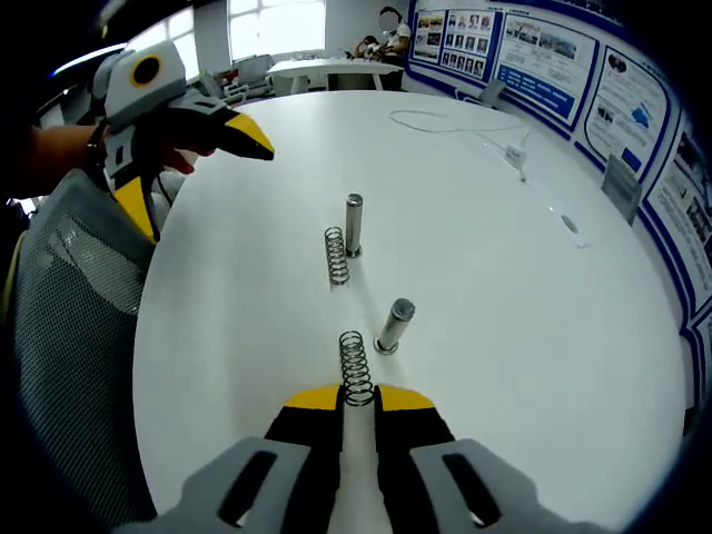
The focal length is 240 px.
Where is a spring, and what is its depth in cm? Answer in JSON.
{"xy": [354, 366], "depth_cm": 14.9}
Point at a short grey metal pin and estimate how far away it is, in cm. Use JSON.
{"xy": [354, 200], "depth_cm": 15.4}
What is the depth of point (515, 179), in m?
0.319
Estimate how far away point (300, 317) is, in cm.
16.7
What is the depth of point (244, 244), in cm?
20.4
